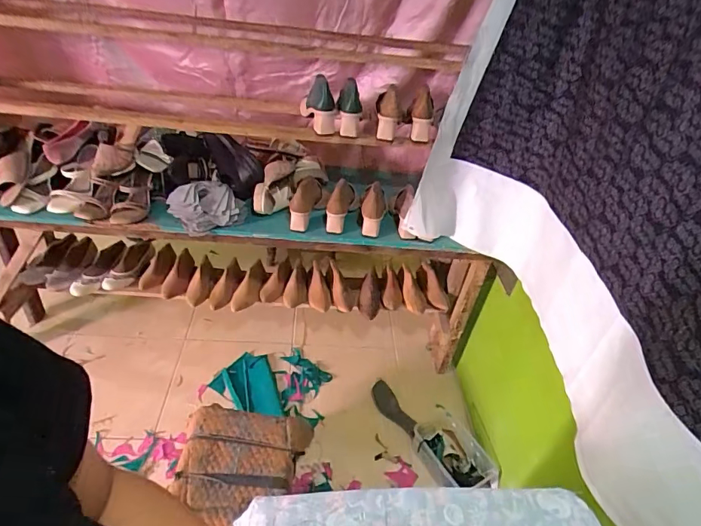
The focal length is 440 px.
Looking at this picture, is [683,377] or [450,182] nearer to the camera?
[683,377]

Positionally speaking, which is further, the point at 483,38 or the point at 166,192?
the point at 166,192

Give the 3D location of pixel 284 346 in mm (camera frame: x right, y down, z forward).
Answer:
(-257, 324, 1718)

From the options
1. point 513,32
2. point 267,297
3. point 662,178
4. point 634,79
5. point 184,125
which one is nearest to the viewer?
point 662,178

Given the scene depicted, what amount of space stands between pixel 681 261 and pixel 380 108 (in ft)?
2.687

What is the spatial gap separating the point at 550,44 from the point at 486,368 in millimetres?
993

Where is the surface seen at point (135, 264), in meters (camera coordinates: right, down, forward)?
(-0.763, 0.007, 1.566)

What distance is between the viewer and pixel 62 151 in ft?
4.132

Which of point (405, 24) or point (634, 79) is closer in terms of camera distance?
point (634, 79)

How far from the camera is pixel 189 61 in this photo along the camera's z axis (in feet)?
4.452

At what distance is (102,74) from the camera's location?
1400 mm

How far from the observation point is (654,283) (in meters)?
0.715

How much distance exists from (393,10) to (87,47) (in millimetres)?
987

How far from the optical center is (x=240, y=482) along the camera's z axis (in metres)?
1.033

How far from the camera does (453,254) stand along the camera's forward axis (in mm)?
1286

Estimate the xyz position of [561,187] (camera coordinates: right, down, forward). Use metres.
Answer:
(0.523, -0.188, 1.097)

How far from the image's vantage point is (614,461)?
0.697m

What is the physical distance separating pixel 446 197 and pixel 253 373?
91.3 centimetres

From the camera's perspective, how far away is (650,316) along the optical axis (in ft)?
2.331

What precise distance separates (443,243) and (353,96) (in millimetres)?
472

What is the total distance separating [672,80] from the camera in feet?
2.483

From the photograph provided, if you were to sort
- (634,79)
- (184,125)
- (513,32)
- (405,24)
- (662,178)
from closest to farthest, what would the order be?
(662,178), (634,79), (513,32), (184,125), (405,24)

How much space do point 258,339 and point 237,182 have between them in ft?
2.230
